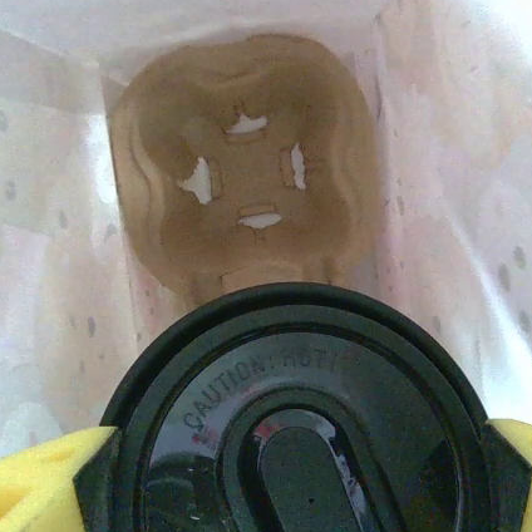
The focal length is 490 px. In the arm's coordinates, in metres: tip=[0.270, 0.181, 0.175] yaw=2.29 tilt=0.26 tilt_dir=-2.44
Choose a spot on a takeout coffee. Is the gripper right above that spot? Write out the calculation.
Takeout coffee: at (297, 444)
Where the gripper would land: (302, 448)
Error right in the picture ≈ 0.000 m
Error up in the picture ≈ 0.004 m
Picture right, in the arm's axes = (cos(yaw), sin(yaw)) = (cos(2.29), sin(2.29)) = (-0.659, 0.752)
Picture up, in the arm's axes = (-sin(yaw), cos(yaw)) = (-0.752, -0.659)
Move = error right · picture right + error up · picture up = 0.000 · (-0.659, 0.752) + 0.004 · (-0.752, -0.659) = (-0.003, -0.003) m
Goal = tip + move = (0.270, 0.181) + (-0.003, -0.003) = (0.267, 0.178) m
Length of the move = √((-0.003)² + (-0.003)²) = 0.004 m
Lined up (within 0.02 m)? 0.004 < 0.02, so yes
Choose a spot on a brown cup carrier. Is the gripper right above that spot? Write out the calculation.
Brown cup carrier: at (246, 162)
Where the gripper would land: (302, 448)
Error right in the picture ≈ -0.024 m
Error up in the picture ≈ 0.057 m
Picture right, in the arm's axes = (cos(yaw), sin(yaw)) = (cos(2.29), sin(2.29)) = (-0.659, 0.752)
Picture up, in the arm's axes = (-sin(yaw), cos(yaw)) = (-0.752, -0.659)
Move = error right · picture right + error up · picture up = -0.024 · (-0.659, 0.752) + 0.057 · (-0.752, -0.659) = (-0.027, -0.056) m
Goal = tip + move = (0.270, 0.181) + (-0.027, -0.056) = (0.243, 0.125) m
Length of the move = √((-0.027)² + (-0.056)²) = 0.062 m
Lined up (within 0.02 m)? 0.062 ≥ 0.02, so no
